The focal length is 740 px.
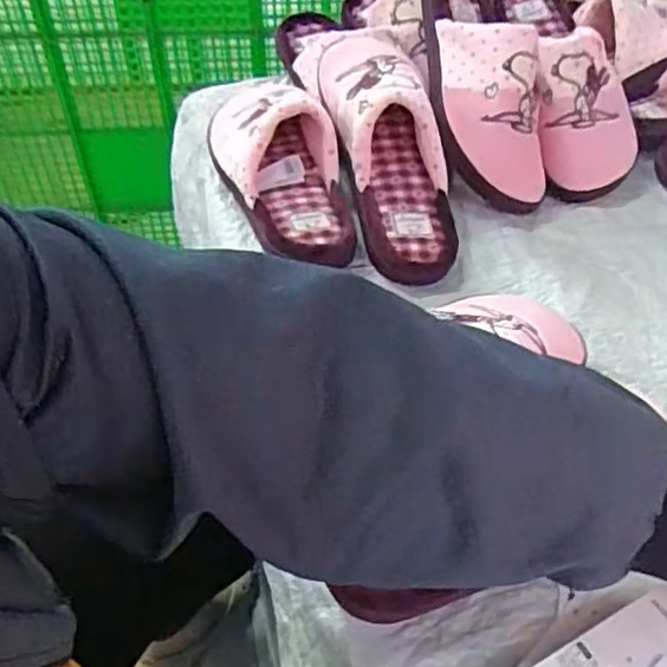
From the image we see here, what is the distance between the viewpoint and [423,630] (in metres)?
0.401

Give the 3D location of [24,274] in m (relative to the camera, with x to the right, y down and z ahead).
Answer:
(-0.088, -0.016, 0.218)

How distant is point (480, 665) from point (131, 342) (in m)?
0.273

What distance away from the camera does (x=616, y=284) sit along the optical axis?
0.594m

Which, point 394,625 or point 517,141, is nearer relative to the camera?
point 394,625

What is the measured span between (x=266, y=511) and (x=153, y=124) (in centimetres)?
99.6

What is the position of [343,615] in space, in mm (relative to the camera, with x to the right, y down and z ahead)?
(6, 159, 408)

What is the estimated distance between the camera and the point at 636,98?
0.748 metres

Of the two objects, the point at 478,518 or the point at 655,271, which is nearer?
the point at 478,518

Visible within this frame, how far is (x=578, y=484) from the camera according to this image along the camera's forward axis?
0.289 metres

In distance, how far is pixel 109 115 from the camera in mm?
1122

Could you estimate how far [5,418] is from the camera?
0.217m

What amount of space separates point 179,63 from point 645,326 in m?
0.793

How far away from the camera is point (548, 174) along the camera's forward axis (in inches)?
25.81

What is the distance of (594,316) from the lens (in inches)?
22.28

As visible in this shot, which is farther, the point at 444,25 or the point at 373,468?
the point at 444,25

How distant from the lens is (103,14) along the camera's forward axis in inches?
39.17

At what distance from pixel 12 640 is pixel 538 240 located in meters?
0.508

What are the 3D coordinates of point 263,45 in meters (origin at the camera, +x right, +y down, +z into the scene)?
(-0.094, -0.391, 1.049)

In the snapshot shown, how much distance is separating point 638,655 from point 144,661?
0.580m

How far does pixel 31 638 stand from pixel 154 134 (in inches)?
38.98

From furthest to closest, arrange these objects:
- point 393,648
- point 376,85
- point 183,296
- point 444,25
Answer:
1. point 444,25
2. point 376,85
3. point 393,648
4. point 183,296

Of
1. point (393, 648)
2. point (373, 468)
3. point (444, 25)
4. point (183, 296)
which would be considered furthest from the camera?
point (444, 25)
